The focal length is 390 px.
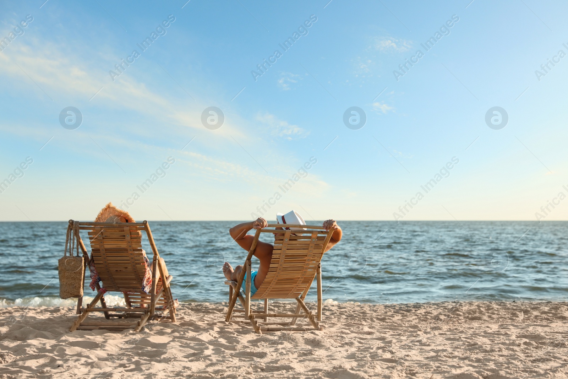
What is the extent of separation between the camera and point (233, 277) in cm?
451

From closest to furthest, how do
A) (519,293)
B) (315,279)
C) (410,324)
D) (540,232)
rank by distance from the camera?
(410,324), (519,293), (315,279), (540,232)

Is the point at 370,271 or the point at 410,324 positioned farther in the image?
the point at 370,271

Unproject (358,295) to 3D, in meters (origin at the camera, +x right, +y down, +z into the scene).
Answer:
(1.45, 2.06, 7.53)

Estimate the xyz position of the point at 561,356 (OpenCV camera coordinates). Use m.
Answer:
(2.18, 1.31, 3.04)

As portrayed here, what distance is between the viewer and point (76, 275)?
3.97 meters

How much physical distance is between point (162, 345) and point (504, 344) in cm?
305

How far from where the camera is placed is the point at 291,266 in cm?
404

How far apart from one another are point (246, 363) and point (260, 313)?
5.55ft

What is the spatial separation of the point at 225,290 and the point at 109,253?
4.11 meters

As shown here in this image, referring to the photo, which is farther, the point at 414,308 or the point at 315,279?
the point at 315,279

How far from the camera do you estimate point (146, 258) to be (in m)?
4.36

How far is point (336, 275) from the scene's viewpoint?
1021cm

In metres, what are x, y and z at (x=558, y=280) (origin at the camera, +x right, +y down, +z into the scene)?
(6.43, 2.14, 9.08)

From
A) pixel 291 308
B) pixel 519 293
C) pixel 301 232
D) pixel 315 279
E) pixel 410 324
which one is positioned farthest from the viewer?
pixel 315 279

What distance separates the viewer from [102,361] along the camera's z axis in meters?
3.03

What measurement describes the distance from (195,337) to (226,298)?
3.49m

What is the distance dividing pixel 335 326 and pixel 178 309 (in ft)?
8.09

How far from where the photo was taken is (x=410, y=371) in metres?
2.70

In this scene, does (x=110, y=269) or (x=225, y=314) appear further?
(x=225, y=314)

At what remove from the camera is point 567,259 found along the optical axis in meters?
14.0

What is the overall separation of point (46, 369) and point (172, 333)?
1.27 metres

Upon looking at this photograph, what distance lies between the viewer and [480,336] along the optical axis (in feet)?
12.8
